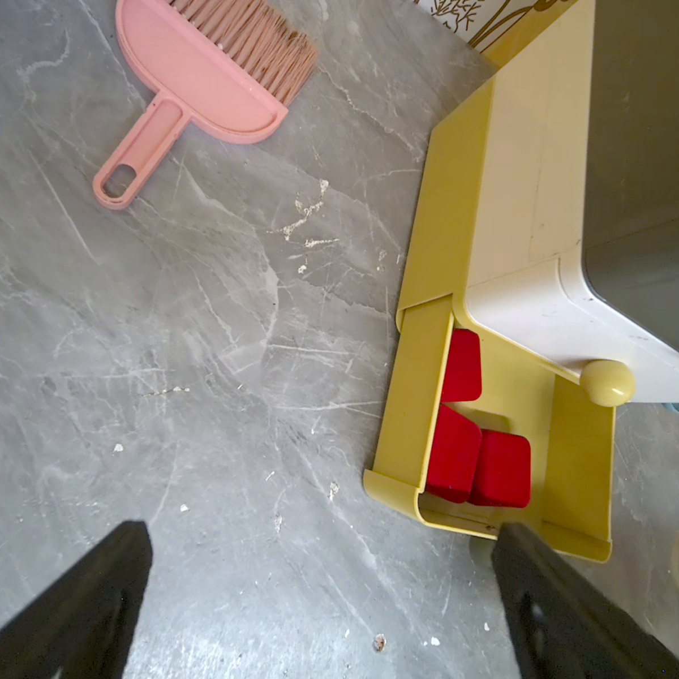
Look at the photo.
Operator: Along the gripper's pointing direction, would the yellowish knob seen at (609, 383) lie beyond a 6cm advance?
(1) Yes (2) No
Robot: (1)
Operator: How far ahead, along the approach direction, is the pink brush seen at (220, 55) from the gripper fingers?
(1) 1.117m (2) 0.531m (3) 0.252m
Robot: (3)
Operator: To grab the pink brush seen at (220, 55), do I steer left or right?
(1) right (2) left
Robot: (2)
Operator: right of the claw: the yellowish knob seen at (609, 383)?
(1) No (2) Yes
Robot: (2)
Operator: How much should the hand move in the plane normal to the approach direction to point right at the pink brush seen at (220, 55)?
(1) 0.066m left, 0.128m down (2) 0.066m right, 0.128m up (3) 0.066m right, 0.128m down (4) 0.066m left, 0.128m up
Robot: (4)
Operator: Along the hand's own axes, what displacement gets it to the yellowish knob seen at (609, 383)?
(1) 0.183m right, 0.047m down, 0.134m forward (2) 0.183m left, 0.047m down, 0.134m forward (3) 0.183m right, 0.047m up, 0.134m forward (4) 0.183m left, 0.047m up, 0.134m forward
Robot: (1)
